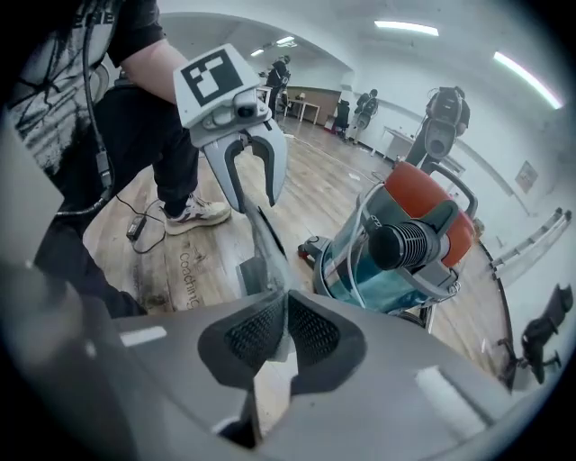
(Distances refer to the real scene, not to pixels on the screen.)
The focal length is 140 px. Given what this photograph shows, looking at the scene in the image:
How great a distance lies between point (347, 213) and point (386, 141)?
138.71 inches

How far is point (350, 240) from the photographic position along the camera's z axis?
0.27 meters

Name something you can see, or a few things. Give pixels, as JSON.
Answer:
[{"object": "thin sheet", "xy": [262, 248]}]

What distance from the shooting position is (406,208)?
0.18 m

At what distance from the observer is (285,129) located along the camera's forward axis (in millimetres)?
2430

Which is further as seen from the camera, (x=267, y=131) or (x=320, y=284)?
(x=320, y=284)

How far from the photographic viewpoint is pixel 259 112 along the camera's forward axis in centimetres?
13.2

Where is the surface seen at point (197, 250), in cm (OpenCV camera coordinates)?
(-35.2, 9.3, 45.8)

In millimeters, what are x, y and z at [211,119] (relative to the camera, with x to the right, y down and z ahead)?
(-93, -128, 123)

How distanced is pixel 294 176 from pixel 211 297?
0.94 m

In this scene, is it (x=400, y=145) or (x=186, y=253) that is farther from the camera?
(x=400, y=145)

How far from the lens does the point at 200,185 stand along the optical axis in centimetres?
71.2

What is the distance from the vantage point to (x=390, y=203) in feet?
0.68

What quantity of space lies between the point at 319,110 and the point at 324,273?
199.63 inches

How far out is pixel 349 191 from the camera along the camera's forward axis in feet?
3.53

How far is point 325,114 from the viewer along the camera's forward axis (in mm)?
3497

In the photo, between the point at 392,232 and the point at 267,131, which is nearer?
the point at 392,232

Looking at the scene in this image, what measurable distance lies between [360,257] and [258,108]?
1.019 feet
